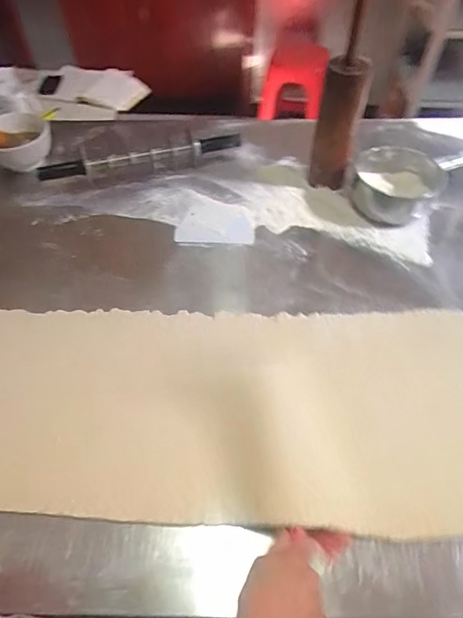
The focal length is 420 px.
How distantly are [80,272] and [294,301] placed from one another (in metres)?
0.388

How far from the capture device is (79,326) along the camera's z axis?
2.234 ft

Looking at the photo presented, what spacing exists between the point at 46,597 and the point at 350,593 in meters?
0.333

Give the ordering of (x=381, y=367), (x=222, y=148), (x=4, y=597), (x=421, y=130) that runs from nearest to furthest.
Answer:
(x=4, y=597) < (x=381, y=367) < (x=222, y=148) < (x=421, y=130)

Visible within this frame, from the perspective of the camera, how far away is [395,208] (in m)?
0.842

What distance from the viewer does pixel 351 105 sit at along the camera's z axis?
2.619ft

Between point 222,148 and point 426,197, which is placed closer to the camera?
point 426,197

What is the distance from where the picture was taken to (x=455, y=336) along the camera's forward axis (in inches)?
25.53

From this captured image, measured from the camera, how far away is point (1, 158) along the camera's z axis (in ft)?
3.100

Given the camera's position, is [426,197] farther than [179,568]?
Yes

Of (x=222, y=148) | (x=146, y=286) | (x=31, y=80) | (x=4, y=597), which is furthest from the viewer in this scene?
(x=31, y=80)

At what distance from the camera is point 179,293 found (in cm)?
71.7

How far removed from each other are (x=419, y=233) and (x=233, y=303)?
0.417 metres

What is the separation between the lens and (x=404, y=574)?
0.470 meters

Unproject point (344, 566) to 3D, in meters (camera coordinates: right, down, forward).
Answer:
(0.128, 0.291, 0.468)

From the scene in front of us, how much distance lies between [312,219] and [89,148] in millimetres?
635

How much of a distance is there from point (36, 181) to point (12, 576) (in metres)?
0.750

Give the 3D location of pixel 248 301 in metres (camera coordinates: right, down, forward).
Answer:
(0.029, -0.012, 0.704)

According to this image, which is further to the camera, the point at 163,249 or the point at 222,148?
the point at 222,148

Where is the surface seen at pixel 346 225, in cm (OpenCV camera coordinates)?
(23.4, -17.1, 85.7)

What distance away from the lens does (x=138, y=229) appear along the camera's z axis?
843 mm

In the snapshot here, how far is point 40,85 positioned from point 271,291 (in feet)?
5.807

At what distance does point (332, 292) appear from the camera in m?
0.734
